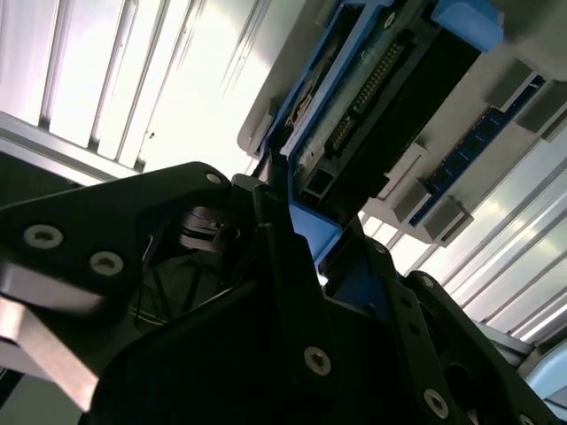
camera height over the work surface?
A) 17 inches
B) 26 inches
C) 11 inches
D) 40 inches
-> C
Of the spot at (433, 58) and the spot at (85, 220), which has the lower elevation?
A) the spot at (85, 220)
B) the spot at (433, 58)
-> B
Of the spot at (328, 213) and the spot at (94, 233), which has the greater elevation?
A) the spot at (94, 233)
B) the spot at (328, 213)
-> A
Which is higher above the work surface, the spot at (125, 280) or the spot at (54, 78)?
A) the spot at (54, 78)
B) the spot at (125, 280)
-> B
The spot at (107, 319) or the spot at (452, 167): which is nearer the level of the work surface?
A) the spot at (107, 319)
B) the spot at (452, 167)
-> B
